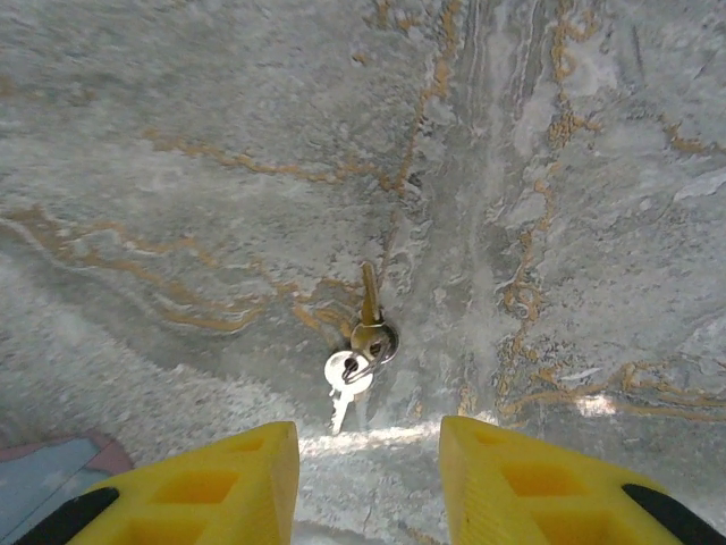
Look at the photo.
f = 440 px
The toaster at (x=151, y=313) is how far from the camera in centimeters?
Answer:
I can't tell, because I don't see any toaster.
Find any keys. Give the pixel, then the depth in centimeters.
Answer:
(x=361, y=346), 13cm
